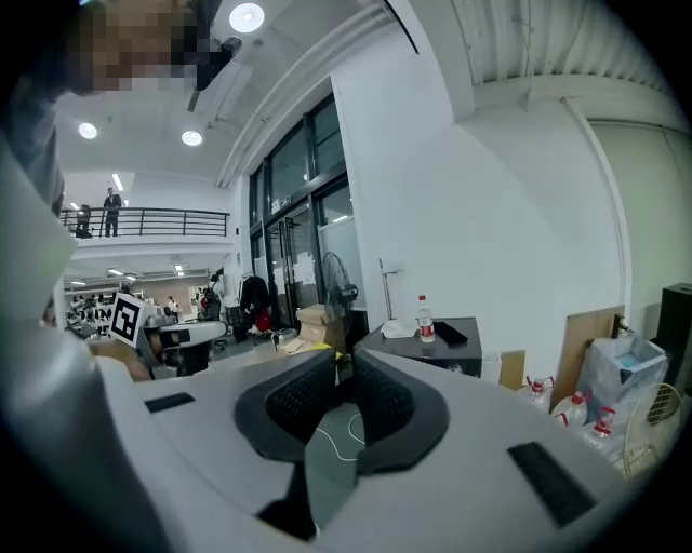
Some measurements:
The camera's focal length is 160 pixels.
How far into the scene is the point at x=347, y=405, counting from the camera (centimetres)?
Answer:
~126.2 cm.
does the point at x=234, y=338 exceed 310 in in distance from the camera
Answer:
Nope.
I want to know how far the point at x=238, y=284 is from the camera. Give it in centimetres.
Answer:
~417.8 cm.
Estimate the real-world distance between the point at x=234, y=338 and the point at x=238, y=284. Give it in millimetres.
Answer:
~1537 mm.
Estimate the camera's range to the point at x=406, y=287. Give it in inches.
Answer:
~51.7 in.
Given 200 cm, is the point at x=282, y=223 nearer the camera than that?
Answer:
Nope.
